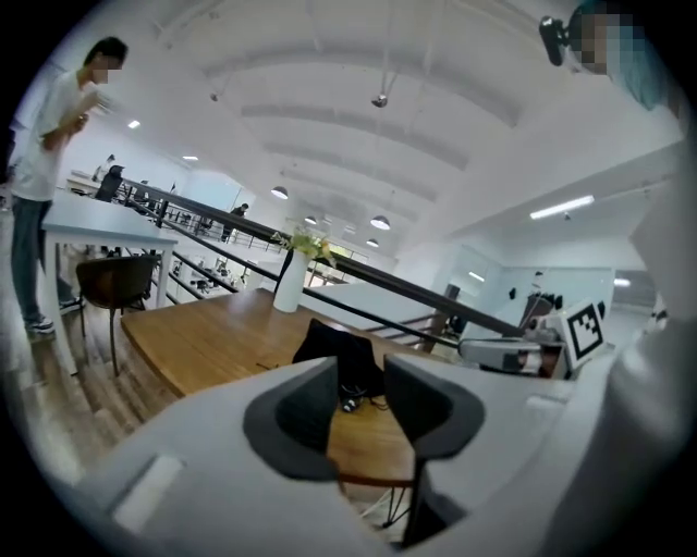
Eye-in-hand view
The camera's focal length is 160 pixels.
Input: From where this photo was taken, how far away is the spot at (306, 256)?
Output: 644 millimetres
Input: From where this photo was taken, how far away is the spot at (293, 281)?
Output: 642 millimetres
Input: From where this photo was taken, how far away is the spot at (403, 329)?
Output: 815 millimetres
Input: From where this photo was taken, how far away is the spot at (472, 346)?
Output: 171 millimetres
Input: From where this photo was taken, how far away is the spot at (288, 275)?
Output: 642 millimetres
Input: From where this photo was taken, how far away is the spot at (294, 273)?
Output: 641 millimetres
